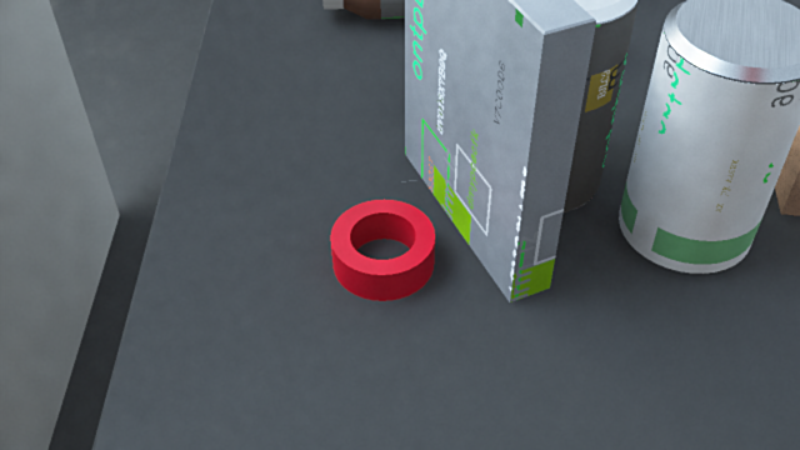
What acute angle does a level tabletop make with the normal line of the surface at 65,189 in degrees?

0

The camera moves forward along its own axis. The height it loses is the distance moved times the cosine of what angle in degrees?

45

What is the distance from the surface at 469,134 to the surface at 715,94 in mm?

107

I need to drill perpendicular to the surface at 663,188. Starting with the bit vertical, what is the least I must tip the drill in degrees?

90

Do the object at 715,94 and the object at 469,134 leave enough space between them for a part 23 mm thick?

yes

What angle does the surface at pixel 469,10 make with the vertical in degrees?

0

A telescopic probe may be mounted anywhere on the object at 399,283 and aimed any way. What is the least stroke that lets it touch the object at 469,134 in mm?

19

